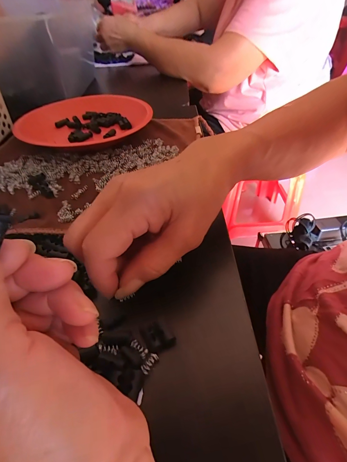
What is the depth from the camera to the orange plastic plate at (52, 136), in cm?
40.1
